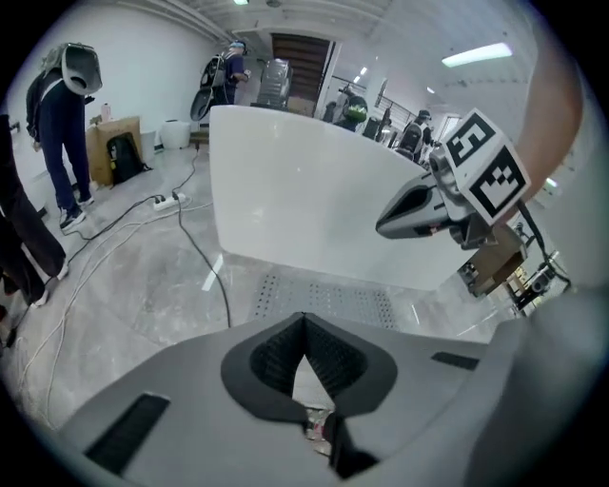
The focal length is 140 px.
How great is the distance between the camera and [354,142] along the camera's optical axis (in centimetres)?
32.7

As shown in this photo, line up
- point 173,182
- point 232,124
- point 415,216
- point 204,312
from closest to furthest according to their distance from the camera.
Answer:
1. point 415,216
2. point 232,124
3. point 204,312
4. point 173,182

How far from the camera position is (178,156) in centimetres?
149.1

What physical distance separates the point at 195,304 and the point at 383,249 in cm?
77.6

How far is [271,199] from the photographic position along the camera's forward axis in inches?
18.10

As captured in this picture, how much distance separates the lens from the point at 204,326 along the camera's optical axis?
0.387 m

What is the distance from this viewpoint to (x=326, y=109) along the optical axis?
238.0 cm

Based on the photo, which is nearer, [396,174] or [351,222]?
[396,174]

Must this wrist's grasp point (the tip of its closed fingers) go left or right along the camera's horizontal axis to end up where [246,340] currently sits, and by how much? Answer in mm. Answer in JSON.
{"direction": "left", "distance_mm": 38}

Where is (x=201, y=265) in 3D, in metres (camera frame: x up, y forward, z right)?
(-0.095, 0.540, -0.432)

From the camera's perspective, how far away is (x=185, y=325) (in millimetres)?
364

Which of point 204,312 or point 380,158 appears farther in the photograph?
point 204,312

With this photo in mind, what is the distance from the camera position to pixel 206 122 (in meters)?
2.319

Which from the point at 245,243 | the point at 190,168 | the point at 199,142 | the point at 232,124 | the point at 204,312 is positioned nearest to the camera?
the point at 232,124

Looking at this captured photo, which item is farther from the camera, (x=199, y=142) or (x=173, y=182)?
(x=199, y=142)

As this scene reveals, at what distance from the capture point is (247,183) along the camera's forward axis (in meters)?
0.425

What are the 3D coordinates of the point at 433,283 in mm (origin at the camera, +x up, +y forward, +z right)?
(-268, 745, 864)

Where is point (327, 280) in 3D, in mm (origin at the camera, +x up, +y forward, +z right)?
(-174, 668, 119)

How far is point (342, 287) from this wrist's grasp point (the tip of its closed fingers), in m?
0.597

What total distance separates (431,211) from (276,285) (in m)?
0.558

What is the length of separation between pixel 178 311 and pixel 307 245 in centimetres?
54.8

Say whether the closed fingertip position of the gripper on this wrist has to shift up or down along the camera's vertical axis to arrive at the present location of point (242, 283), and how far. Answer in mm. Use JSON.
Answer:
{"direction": "down", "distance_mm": 109}

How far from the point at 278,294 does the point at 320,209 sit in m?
0.362

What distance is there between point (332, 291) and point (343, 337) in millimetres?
592

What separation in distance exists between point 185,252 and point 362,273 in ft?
2.807

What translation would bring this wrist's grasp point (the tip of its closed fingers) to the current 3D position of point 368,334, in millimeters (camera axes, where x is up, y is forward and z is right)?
(0, -38, 30)

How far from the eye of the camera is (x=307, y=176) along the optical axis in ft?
1.322
